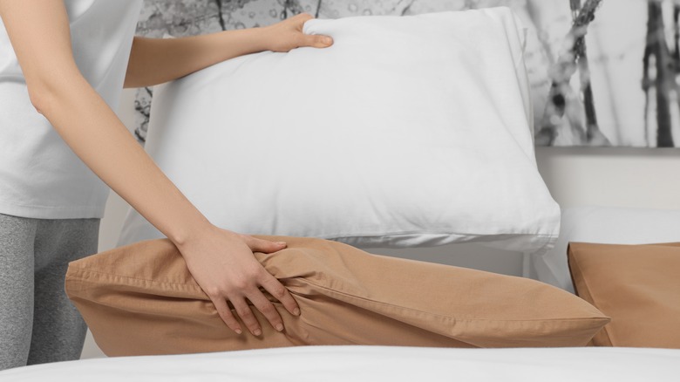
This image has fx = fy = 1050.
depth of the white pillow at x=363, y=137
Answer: 1.53 m
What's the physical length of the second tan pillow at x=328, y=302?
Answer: 0.64 m
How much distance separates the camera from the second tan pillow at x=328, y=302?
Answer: 1.22 m
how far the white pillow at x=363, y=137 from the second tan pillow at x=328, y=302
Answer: 0.38 m
